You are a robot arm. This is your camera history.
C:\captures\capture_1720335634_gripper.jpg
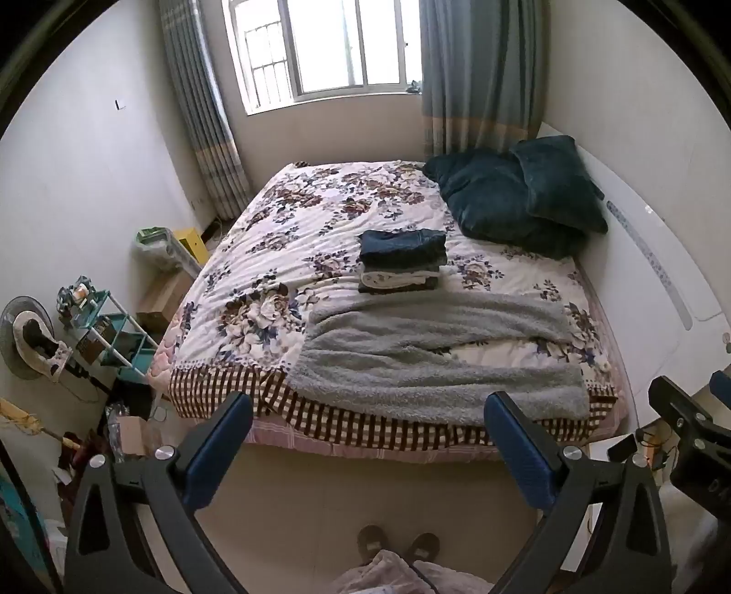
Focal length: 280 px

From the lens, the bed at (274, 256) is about 115 centimeters away.
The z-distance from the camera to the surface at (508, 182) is 106 centimeters.
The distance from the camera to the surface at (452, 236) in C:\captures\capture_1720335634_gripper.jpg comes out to 117 centimeters.
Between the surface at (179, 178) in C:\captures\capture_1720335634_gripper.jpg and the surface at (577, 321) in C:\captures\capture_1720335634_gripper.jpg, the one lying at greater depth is the surface at (179, 178) in C:\captures\capture_1720335634_gripper.jpg.
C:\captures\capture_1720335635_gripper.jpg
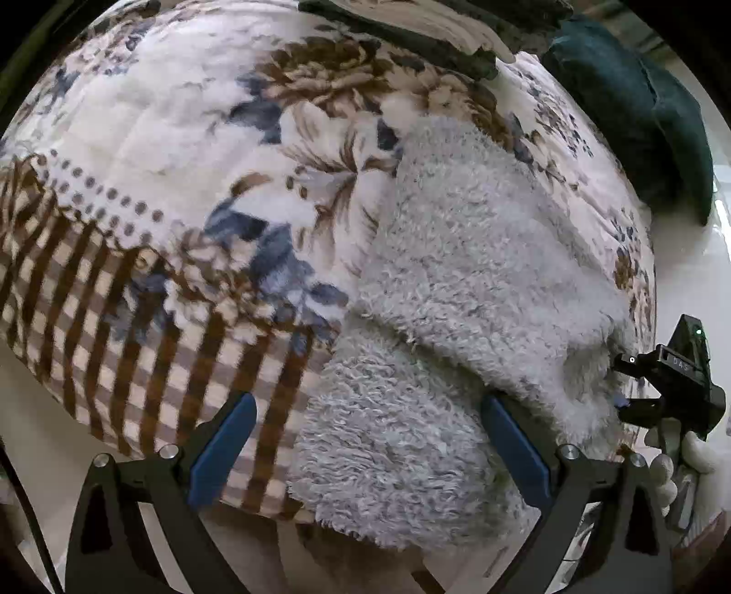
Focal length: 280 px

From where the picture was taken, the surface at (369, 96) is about 21 centimeters away.
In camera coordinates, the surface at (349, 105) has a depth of 20 centimeters.
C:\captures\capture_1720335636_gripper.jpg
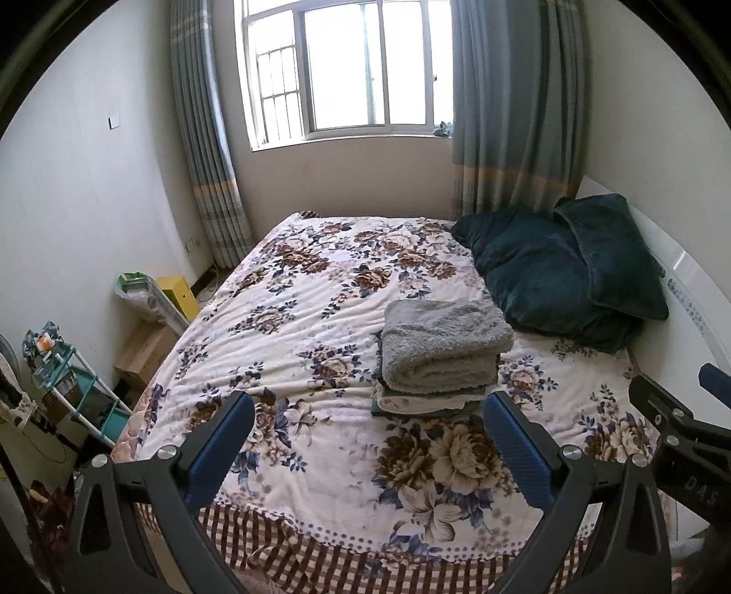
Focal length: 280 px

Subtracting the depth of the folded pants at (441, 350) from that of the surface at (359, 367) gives 28 centimeters.
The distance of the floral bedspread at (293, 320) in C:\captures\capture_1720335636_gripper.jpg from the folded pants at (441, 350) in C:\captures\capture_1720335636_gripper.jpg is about 61 centimeters.
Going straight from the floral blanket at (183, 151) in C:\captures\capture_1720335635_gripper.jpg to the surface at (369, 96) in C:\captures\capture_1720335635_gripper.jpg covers 18 centimeters.
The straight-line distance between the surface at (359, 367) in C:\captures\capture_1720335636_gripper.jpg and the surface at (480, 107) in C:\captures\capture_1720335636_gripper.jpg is 148 centimeters.
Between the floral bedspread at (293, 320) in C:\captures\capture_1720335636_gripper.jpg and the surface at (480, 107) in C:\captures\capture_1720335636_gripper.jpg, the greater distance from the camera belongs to the surface at (480, 107) in C:\captures\capture_1720335636_gripper.jpg.
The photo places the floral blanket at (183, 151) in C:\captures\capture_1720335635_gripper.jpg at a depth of 15 centimeters.
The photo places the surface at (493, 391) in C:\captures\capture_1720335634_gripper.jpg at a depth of 69 centimeters.
